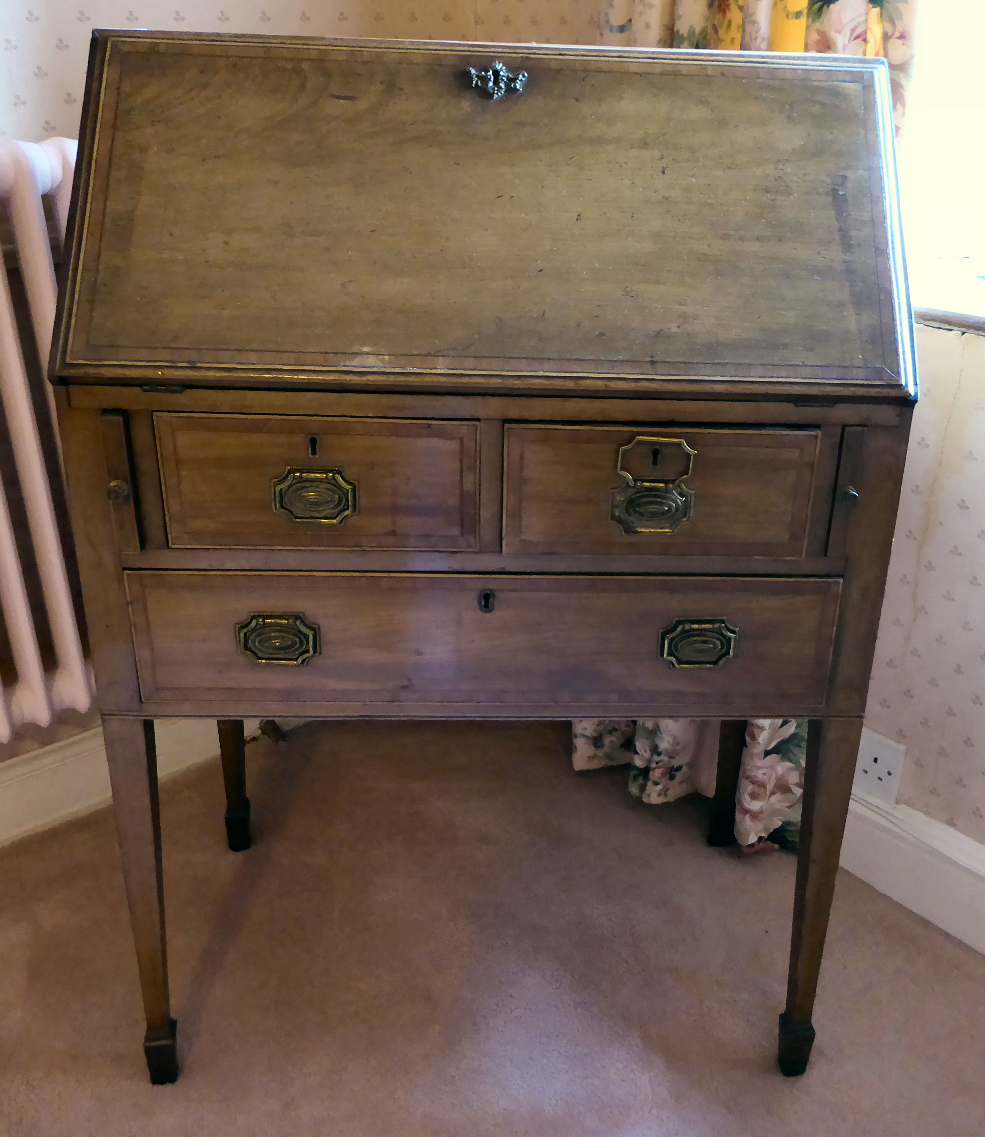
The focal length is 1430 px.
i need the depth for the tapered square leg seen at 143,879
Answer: 1.39 meters.
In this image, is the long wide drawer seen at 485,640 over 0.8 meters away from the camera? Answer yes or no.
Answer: Yes.
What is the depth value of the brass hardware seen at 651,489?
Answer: 1.24 meters.
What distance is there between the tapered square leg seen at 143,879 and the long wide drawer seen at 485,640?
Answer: 0.42 meters.
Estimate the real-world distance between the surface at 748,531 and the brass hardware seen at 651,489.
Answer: 0.10 meters.
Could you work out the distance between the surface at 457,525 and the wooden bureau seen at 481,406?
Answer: 0.11 meters.
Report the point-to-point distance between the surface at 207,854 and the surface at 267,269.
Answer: 0.86 meters.
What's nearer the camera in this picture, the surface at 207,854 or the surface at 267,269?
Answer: The surface at 267,269.
